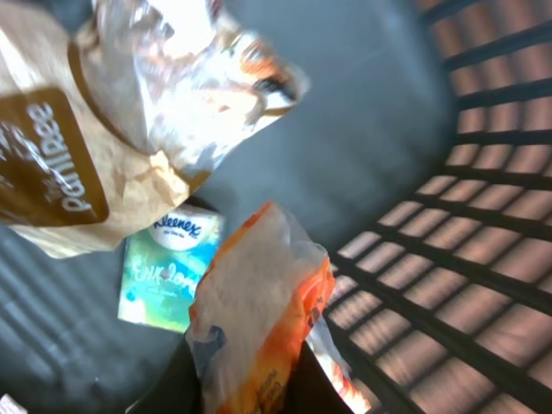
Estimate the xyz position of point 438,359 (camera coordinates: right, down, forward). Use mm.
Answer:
(77, 72, 183)

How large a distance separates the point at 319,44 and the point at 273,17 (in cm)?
3.6

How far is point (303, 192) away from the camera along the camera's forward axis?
0.268 metres

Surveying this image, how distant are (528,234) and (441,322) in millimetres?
67

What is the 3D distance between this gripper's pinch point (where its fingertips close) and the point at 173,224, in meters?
0.146

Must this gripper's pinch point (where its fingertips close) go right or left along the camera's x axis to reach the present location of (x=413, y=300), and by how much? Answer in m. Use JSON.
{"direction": "right", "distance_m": 0.085}

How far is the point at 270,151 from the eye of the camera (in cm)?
25.8

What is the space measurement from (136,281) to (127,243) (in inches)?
1.00

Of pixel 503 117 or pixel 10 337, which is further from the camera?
pixel 503 117

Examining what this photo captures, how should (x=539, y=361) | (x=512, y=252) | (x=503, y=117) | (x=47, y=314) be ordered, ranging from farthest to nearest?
(x=503, y=117), (x=47, y=314), (x=512, y=252), (x=539, y=361)

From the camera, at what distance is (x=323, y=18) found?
0.257 meters

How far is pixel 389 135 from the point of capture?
11.07 inches

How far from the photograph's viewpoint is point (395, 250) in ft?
0.819

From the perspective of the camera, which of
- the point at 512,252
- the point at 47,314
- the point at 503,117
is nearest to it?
the point at 512,252

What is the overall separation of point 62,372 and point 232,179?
17.2 centimetres

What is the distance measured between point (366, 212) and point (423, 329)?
0.103m

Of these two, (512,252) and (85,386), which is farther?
(85,386)

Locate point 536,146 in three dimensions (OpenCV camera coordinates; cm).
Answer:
(15.4, -3.6, 23.5)

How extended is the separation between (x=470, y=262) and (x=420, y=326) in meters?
0.046

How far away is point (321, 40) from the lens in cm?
25.8

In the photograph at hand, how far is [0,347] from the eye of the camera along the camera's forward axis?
220 mm

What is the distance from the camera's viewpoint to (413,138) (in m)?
0.286

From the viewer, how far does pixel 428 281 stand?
0.718 ft

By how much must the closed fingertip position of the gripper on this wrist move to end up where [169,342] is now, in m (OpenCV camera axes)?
(-0.065, 0.060, 0.159)

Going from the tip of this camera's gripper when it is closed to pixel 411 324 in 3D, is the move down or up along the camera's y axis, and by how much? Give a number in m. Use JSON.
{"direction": "down", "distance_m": 0.028}

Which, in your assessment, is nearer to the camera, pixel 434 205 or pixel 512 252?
pixel 512 252

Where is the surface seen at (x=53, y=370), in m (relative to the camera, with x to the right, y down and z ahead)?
(-0.147, 0.109, 0.233)
